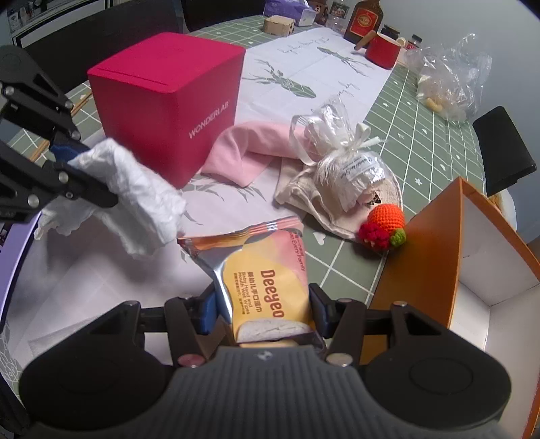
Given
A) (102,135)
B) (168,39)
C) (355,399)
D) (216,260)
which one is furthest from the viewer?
(102,135)

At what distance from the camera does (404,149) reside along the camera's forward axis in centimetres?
36.7

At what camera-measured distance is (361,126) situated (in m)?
0.21

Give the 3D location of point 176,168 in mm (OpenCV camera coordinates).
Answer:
(-84, -56, 225)

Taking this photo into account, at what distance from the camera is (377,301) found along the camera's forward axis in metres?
0.21

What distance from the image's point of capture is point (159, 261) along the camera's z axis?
0.690 feet

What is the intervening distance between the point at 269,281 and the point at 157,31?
63.0 centimetres

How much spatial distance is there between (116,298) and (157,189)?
118 mm

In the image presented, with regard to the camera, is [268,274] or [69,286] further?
[69,286]

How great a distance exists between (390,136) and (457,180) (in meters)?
0.23

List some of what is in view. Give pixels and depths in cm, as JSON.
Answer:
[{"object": "pink cloth", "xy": [243, 152], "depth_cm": 26.7}, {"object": "open orange box", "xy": [435, 250], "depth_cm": 16.1}, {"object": "beige pouch", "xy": [314, 199], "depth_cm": 24.8}, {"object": "red pot", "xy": [383, 51], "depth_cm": 52.2}, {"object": "plastic bag", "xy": [449, 81], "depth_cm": 41.9}, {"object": "crocheted orange toy", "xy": [385, 226], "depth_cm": 22.9}]

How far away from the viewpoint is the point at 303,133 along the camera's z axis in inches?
9.81

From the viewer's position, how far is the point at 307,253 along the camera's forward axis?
24.1 centimetres

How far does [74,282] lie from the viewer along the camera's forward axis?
182mm

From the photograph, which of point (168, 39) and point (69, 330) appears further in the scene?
point (168, 39)

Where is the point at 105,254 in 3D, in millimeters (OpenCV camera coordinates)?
(-149, 25, 201)

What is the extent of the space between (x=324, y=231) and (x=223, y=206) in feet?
0.35

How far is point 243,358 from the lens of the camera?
0.05m
